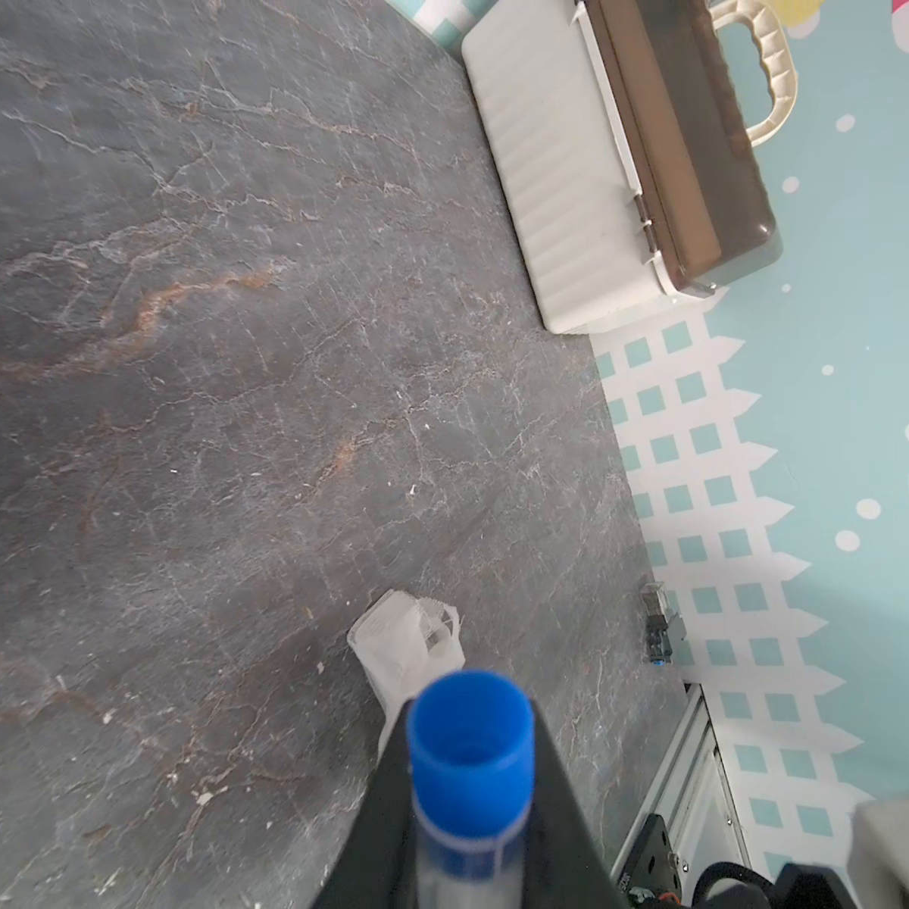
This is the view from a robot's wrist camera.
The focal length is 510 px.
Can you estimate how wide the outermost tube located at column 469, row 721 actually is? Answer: 0.6 in
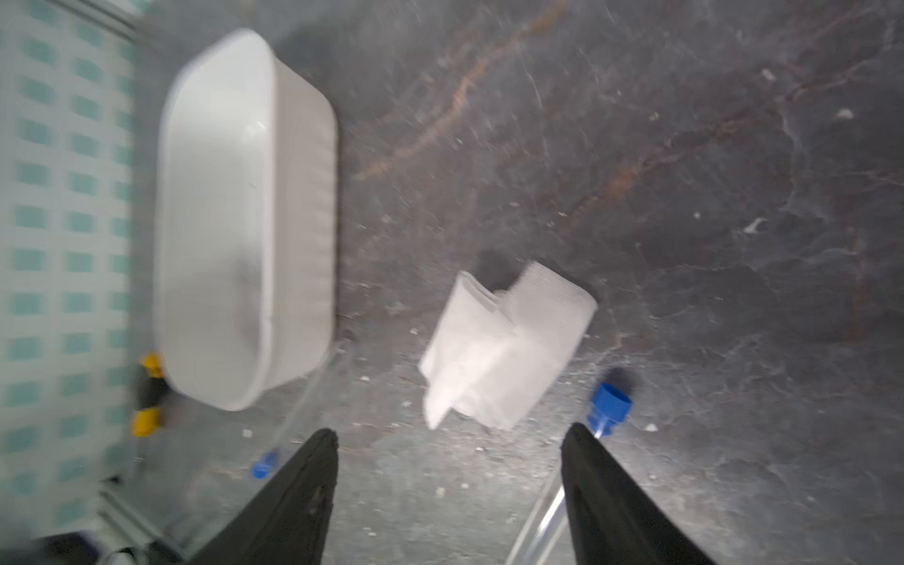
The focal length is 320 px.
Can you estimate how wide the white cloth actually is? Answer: 2.9 in
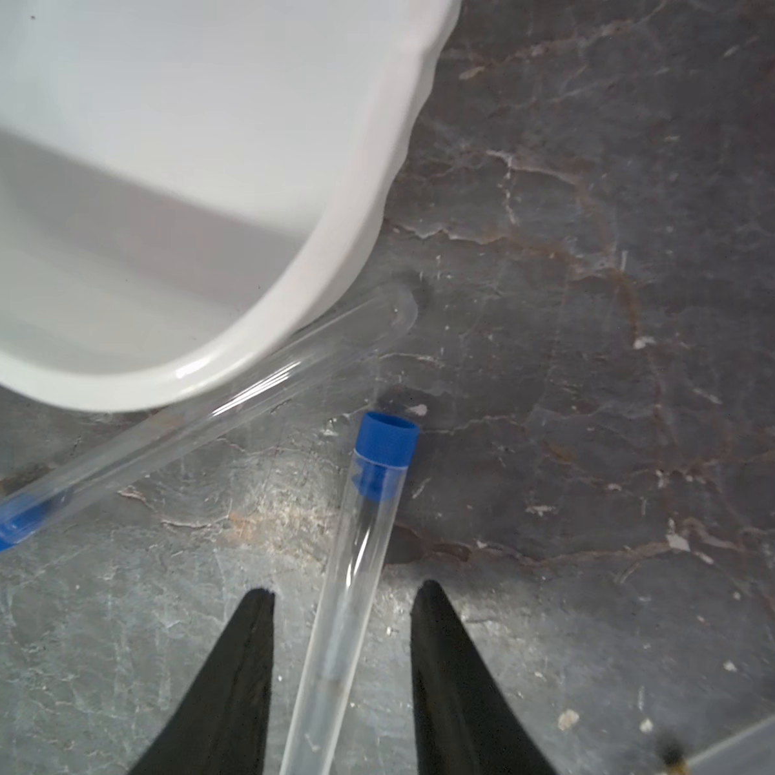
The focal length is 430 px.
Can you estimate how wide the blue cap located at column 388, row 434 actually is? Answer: 0.6 in
